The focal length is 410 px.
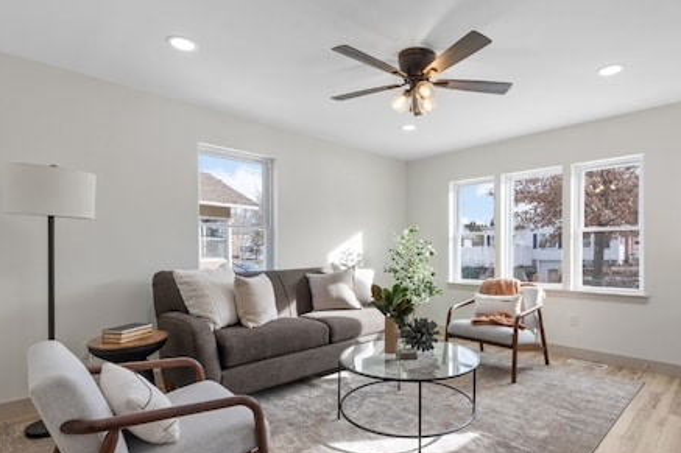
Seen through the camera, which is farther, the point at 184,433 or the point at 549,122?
the point at 549,122

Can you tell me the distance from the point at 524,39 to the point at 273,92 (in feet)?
6.35

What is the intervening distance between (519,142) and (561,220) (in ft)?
3.34

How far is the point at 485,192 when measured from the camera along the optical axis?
4.95 m

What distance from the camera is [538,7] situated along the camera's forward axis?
2125mm

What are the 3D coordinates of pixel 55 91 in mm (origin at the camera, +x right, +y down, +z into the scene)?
(-1994, -945, 3224)

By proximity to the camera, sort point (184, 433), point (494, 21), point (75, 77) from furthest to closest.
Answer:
1. point (75, 77)
2. point (494, 21)
3. point (184, 433)

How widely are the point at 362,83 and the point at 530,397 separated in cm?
271

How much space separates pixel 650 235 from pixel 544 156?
1322 millimetres

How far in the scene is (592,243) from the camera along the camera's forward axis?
3.92 m

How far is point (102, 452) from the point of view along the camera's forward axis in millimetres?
1299

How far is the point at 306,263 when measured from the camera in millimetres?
4623

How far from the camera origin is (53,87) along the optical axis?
127 inches

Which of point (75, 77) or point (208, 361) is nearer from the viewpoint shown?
point (208, 361)

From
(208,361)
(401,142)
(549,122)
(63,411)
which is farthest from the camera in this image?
(401,142)

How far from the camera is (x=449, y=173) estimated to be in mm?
5269

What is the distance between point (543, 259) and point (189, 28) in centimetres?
387

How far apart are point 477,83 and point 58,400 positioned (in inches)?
96.0

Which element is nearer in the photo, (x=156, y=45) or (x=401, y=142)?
(x=156, y=45)

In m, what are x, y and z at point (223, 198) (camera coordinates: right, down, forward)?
(-1.11, -0.26, 4.17)

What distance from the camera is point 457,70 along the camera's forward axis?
2.89 metres

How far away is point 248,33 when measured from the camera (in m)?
2.57

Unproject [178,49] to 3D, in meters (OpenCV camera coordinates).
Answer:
(-1.01, -1.12, 2.83)
